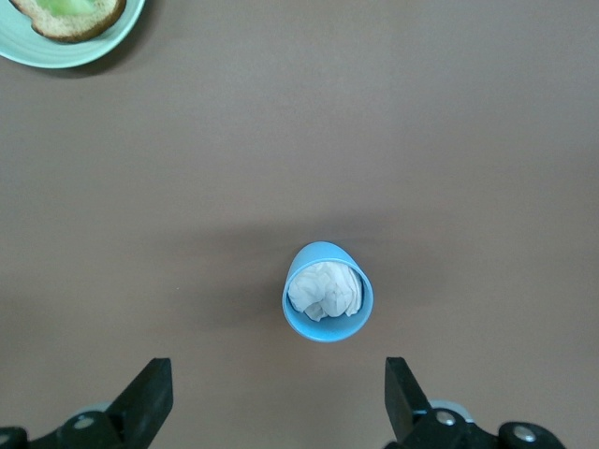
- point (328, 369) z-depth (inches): 17.6
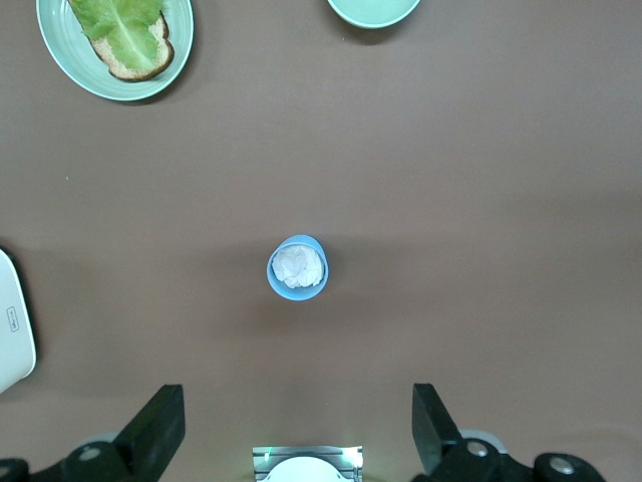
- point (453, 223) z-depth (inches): 23.3
